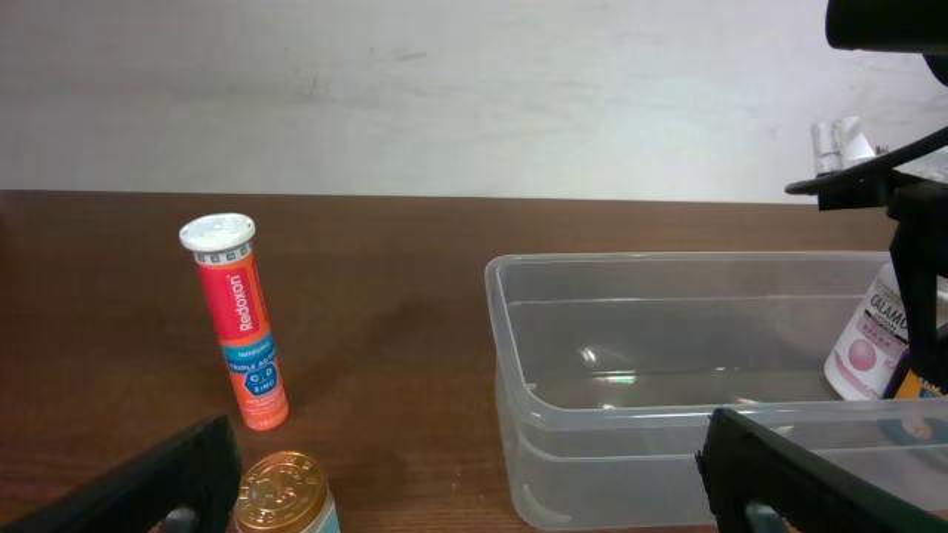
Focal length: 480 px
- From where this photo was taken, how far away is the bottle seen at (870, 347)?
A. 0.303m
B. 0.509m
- A
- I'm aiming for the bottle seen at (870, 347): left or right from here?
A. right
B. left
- A
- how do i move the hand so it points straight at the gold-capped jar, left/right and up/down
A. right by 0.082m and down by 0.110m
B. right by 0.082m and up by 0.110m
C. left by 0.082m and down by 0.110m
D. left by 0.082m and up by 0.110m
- C
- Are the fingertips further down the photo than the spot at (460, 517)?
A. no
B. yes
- A
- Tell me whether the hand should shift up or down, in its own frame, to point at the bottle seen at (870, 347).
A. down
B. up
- A
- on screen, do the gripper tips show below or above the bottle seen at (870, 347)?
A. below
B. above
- A
